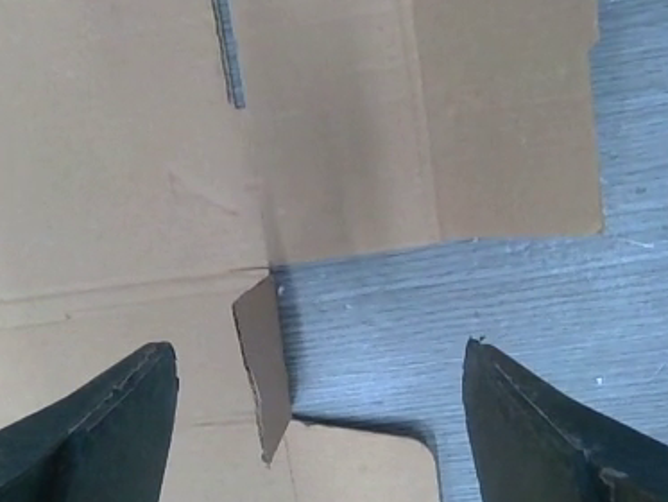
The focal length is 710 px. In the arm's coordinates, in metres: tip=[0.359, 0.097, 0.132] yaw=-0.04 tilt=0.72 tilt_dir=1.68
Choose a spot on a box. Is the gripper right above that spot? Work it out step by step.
Box: at (20, 27)
Spot straight below the gripper: (358, 265)
Error right in the picture ≈ -0.128 m
Error up in the picture ≈ 0.089 m
Picture right, in the arm's axes = (cos(yaw), sin(yaw)) = (cos(-0.04), sin(-0.04)) = (0.999, -0.040)
Picture up, in the arm's axes = (-sin(yaw), cos(yaw)) = (0.040, 0.999)
Move = error right * picture right + error up * picture up = -0.128 * (0.999, -0.040) + 0.089 * (0.040, 0.999) = (-0.124, 0.094) m
Target = tip + move = (0.359, 0.097) + (-0.124, 0.094) = (0.235, 0.191) m
Length of the move = sqrt((-0.124)^2 + 0.094^2) = 0.156 m
Lined up (within 0.02 m)? 0.156 >= 0.02, so no
